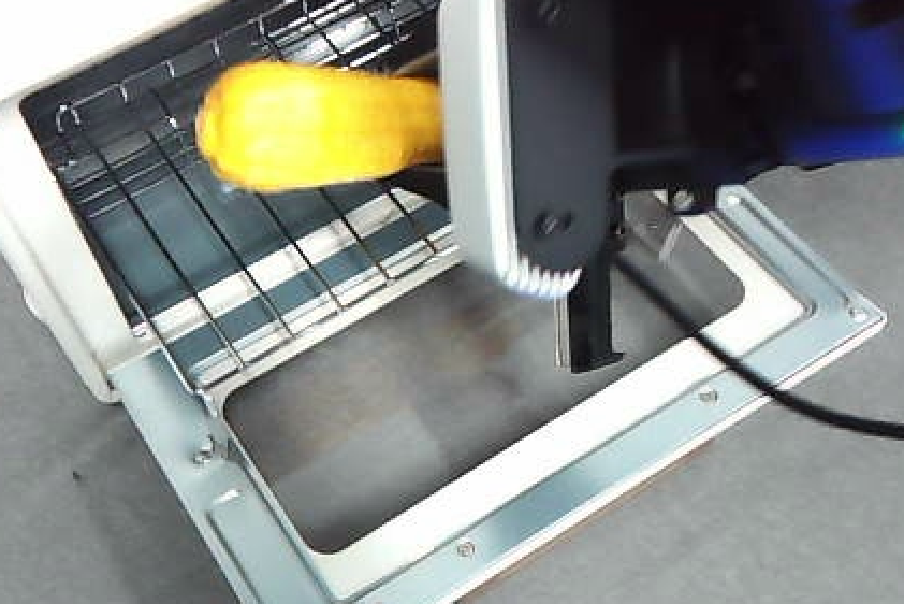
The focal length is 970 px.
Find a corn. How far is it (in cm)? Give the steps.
Position in the image: (278, 127)
Opposite edges: (319, 67), (319, 185)
Size in pixels = 185 − 67 = 118 px
Real size ≈ 2.7 cm
Depth = focal length × real size / size in pixels = 970 × 2.7 / 118 = 22.2 cm
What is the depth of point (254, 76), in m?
0.22
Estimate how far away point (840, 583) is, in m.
0.40
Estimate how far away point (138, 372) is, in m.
0.42
